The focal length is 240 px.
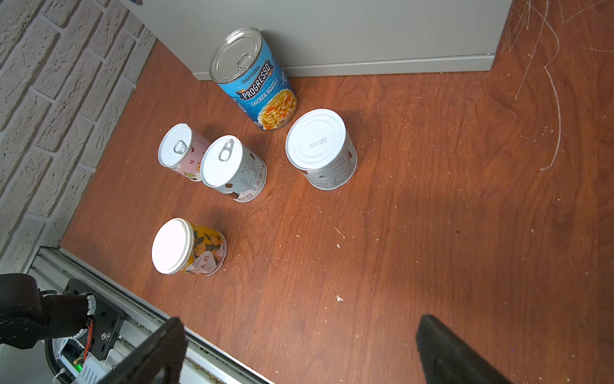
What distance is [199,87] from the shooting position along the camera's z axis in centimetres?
52.7

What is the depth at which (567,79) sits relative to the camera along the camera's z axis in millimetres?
256

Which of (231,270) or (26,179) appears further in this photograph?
(26,179)

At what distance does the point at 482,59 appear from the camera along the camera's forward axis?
0.279 metres

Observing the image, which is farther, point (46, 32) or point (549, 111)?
point (46, 32)

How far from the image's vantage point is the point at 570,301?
20.4 centimetres

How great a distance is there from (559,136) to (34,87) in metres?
0.951

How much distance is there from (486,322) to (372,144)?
0.209 metres

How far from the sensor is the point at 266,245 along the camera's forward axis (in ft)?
1.092

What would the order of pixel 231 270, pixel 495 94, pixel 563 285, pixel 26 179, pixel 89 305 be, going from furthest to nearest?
pixel 26 179 > pixel 89 305 > pixel 231 270 > pixel 495 94 > pixel 563 285

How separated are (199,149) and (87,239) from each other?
1.213 feet

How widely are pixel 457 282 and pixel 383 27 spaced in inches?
10.76

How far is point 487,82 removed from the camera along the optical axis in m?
0.287

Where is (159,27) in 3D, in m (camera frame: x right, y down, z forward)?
(-0.259, -0.271, 0.414)

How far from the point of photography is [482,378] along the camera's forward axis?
0.064 m

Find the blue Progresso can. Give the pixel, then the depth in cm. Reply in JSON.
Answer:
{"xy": [254, 77], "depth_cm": 30.5}

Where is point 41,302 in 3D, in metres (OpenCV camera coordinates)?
(-0.405, 0.158, 0.351)

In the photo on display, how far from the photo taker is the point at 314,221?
0.316 meters

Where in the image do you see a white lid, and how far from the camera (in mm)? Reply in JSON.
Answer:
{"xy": [187, 247], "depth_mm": 292}
